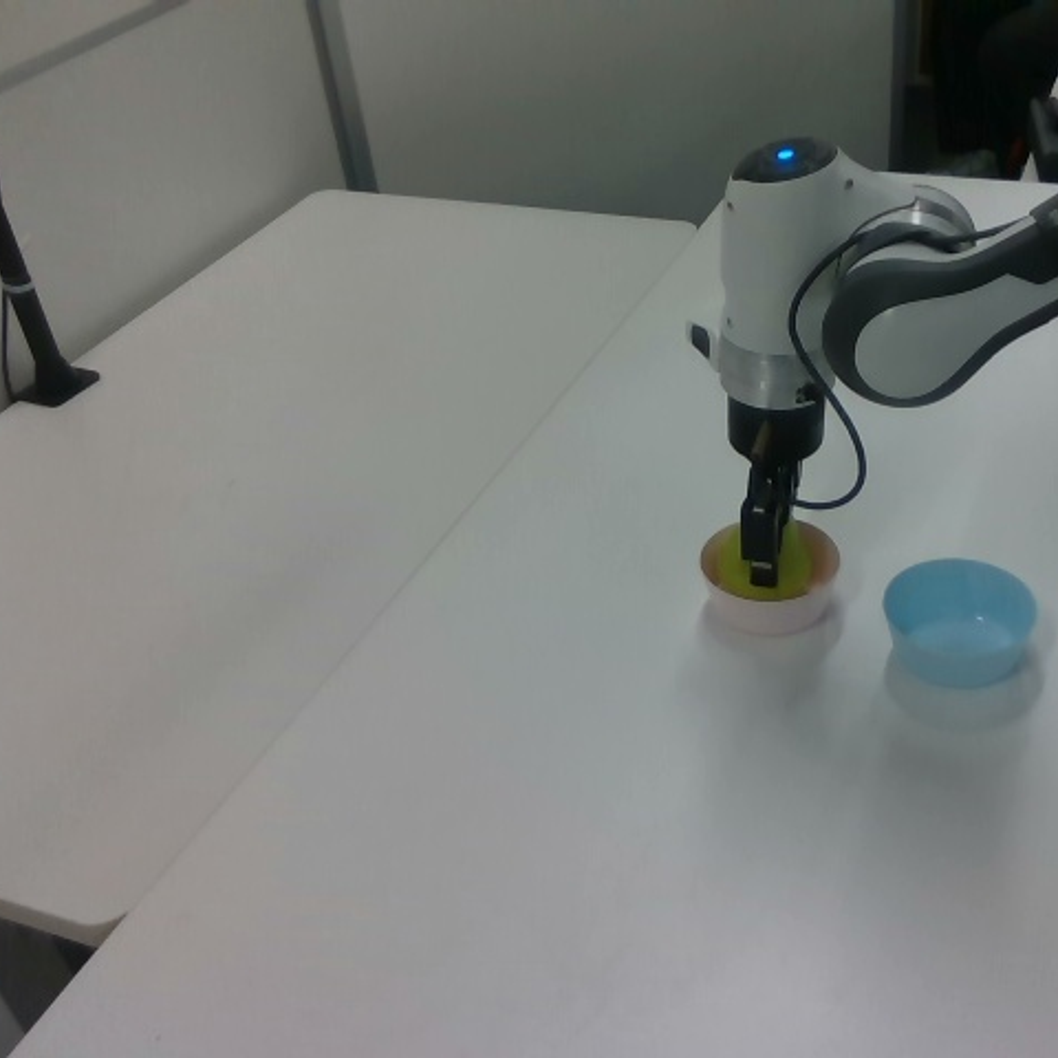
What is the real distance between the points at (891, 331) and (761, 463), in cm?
21.2
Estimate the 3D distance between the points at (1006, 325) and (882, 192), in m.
0.135
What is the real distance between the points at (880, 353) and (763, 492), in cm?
21.3
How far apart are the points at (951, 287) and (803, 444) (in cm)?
21.8
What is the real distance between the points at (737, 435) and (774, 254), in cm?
16.4
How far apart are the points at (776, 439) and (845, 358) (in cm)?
15.4
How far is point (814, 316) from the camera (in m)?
0.935
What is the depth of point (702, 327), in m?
1.010
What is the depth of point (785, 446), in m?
1.000
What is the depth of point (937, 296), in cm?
81.6
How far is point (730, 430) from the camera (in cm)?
101.8
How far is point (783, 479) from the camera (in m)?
1.038
